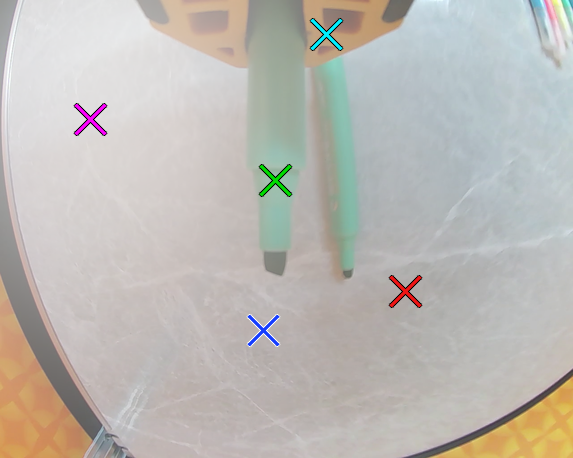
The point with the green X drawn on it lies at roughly 6.9 centimeters from the camera.
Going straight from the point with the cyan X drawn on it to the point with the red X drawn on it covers 15.3 centimeters.
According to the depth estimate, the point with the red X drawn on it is 16.9 centimeters from the camera.
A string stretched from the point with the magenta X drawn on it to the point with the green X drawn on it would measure 15.6 centimeters.
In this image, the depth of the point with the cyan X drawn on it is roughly 6.8 centimeters.
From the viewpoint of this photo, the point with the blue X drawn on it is 17.6 centimeters away.
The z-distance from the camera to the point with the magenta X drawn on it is 15.4 centimeters.
